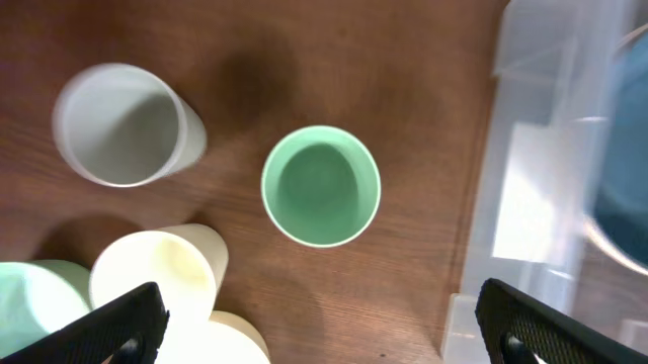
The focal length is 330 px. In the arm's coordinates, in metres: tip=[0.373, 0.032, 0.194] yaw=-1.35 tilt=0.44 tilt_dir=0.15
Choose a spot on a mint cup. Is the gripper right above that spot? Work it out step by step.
Mint cup: at (320, 180)
Where the gripper would land: (316, 222)
Offset right in the picture ~ 0.004 m
Offset up in the picture ~ 0.033 m
Picture right, in the arm's axes = (cos(yaw), sin(yaw)) = (cos(-1.35), sin(-1.35)) = (0.219, -0.976)
Picture up, in the arm's axes = (-sin(yaw), cos(yaw)) = (0.976, 0.219)
Move = offset right * picture right + offset up * picture up = 0.004 * (0.219, -0.976) + 0.033 * (0.976, 0.219) = (0.033, 0.003) m
New position = tip + move = (0.373, 0.032) + (0.033, 0.003) = (0.406, 0.035) m
Distance to move = sqrt(0.033**2 + 0.003**2) = 0.033 m
Lined up (within 0.02 m)? 0.033 >= 0.02, so no
